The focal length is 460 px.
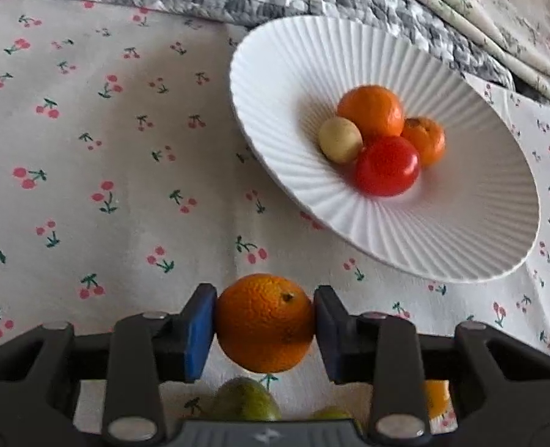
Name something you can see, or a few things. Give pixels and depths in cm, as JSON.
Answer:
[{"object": "white ribbed plate", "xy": [430, 229], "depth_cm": 25.1}]

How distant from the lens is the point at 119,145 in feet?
0.75

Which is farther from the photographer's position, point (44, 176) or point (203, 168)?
point (203, 168)

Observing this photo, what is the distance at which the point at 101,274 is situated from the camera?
0.19 meters

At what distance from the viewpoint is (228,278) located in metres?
0.21

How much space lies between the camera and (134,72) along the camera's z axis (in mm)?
261

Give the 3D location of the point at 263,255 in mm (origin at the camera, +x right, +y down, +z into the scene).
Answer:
(-6, 16, 222)

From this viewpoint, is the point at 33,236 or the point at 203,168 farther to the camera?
the point at 203,168

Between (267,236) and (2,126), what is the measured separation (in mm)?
155

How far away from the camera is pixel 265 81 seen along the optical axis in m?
0.26

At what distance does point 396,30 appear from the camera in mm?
355

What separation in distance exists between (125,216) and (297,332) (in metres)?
0.11

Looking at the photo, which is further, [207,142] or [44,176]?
[207,142]

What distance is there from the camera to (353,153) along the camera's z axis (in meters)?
0.26

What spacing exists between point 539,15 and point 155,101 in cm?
49.8

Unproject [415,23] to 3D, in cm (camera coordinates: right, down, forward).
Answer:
(12.8, -17.7, 36.7)

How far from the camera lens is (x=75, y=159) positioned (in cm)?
21.6

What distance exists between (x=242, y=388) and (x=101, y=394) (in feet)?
0.18
